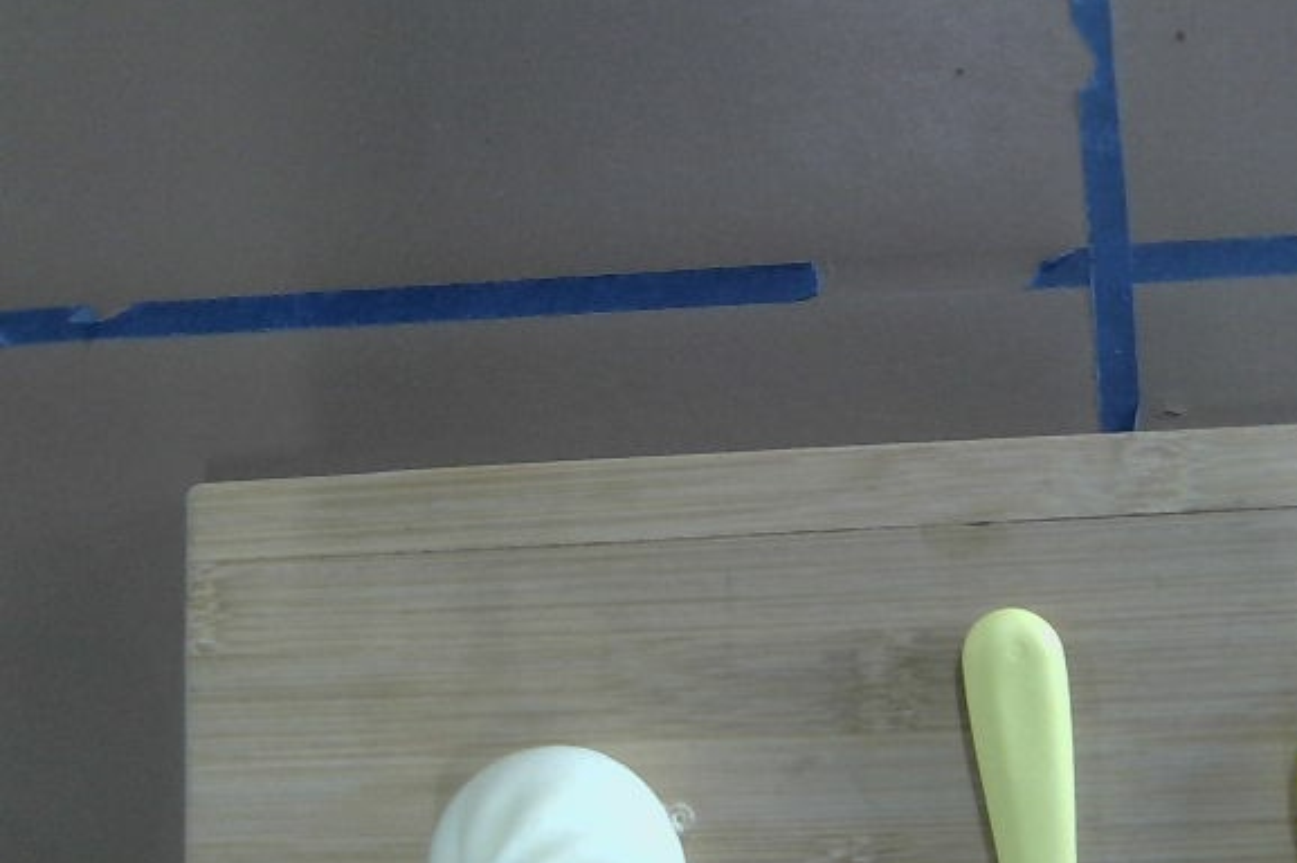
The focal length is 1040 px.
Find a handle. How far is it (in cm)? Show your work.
Position in the image: (1017, 675)
Edges: (983, 790), (1073, 782)
Apparent size = √((1073 - 983)² + (790 - 782)²) = 90 px
Actual size ≈ 1.9 cm
Depth = focal length · actual size / apparent size = 1040 · 1.9 / 90 = 22.0 cm
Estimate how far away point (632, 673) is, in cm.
24.4
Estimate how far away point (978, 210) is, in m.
0.263
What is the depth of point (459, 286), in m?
0.274
